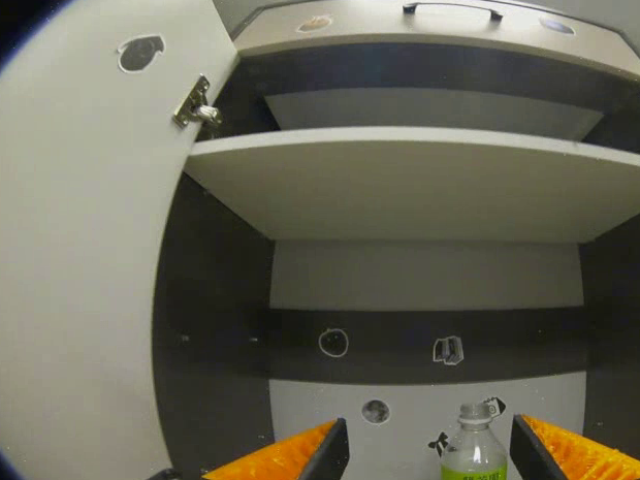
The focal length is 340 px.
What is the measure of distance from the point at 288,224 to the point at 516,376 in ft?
1.291

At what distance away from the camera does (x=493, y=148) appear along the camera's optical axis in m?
0.221

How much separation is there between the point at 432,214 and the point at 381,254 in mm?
127

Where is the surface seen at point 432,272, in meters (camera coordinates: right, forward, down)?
(0.155, 0.446, 0.050)

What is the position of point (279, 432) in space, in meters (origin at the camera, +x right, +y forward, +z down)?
(-0.087, 0.425, 0.312)

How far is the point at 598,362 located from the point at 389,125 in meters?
0.490

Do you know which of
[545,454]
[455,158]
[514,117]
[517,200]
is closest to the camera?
[545,454]

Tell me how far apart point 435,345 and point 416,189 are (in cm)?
25.1

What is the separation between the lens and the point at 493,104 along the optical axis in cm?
35.2

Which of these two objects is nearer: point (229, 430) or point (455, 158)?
point (455, 158)

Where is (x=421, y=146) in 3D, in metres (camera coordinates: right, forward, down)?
(0.071, 0.235, -0.082)

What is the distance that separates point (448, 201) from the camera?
0.328 m

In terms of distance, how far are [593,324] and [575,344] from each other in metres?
0.046

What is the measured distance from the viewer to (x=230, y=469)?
9.3 centimetres

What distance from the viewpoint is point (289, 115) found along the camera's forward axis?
1.428 ft

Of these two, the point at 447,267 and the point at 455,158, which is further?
the point at 447,267

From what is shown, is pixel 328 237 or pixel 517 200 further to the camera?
pixel 328 237

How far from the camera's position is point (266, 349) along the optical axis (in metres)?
0.460

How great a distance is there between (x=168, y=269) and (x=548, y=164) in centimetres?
32.9

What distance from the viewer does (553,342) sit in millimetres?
372

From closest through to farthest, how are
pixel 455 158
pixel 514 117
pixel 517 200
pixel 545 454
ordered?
pixel 545 454 → pixel 455 158 → pixel 517 200 → pixel 514 117

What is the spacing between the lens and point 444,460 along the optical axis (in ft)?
0.699

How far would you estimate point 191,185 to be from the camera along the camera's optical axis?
11.67 inches
